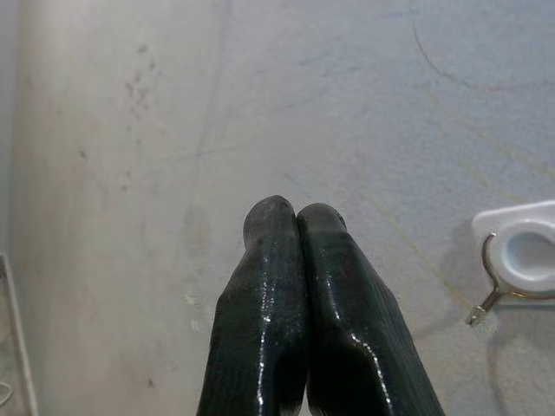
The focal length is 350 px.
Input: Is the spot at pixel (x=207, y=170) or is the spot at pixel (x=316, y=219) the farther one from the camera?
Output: Of the spot at pixel (x=207, y=170) and the spot at pixel (x=316, y=219), the more distant from the viewpoint is the spot at pixel (x=207, y=170).
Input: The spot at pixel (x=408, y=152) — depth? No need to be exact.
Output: The scene depth at the spot at pixel (x=408, y=152) is 20 centimeters.
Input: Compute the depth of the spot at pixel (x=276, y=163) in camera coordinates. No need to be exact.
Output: Measured from the camera, the spot at pixel (x=276, y=163) is 29 centimeters away.
